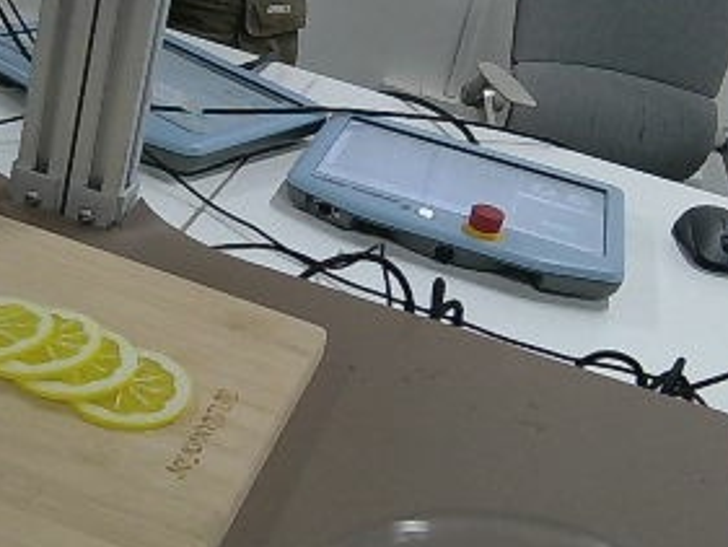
1. What's the depth to point (462, 517)? Measure in centimetres.
approx. 53.8 cm
2. Find the depth of point (79, 14). Measure in centimetres.
approx. 62.3 cm
3. Which is at less depth: point (291, 338) or point (167, 493)?
point (167, 493)
4. farther from camera: point (516, 156) or point (55, 11)?
point (516, 156)
5. how far is it point (291, 338) to point (167, 493)
Measure in centimetres.
approx. 14.5 cm
6. Point (410, 174) — depth? Measure in centimetres.
approx. 108.1 cm
7. dist point (462, 517) to point (55, 11)? Measure in centimetres.
approx. 33.3 cm
